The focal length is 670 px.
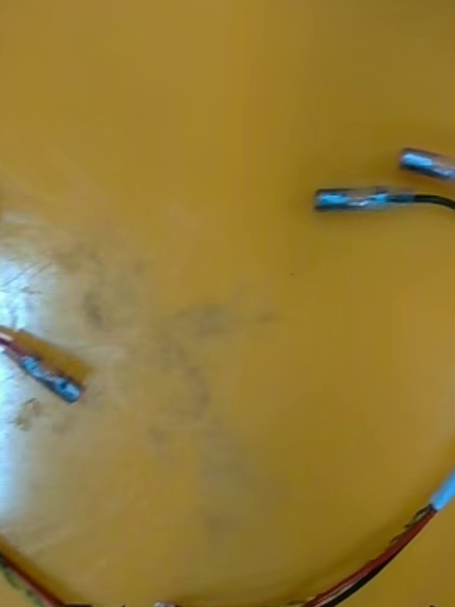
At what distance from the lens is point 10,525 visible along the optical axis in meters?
0.194

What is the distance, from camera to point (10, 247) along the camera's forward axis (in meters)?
0.161

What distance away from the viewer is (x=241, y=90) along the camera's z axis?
0.479 feet

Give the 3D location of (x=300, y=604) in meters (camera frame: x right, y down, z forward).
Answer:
(0.023, 0.094, 0.206)

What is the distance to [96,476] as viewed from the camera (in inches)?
7.35

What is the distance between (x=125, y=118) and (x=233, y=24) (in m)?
0.031

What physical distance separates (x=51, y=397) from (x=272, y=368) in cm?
5.8

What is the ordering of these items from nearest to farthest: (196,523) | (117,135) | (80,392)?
(117,135), (80,392), (196,523)

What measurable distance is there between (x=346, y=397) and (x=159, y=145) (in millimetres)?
80

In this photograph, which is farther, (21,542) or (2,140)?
(21,542)

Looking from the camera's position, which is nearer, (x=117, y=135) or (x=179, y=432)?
(x=117, y=135)

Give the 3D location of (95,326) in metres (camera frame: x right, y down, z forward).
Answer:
(-0.033, 0.006, 0.169)

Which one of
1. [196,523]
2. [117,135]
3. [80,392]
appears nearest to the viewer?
[117,135]

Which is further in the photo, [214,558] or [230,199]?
[214,558]

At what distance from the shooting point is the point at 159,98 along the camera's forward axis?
147mm

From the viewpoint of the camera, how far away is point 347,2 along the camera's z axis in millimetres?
139

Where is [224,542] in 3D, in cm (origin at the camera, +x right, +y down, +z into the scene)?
(-0.1, 7.0, 19.6)

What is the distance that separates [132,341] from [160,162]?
46mm

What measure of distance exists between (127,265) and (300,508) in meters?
0.086

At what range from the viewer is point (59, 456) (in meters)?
0.184

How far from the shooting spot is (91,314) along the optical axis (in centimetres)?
16.7

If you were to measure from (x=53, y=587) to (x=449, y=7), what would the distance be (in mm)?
190

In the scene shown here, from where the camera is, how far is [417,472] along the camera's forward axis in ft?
0.608
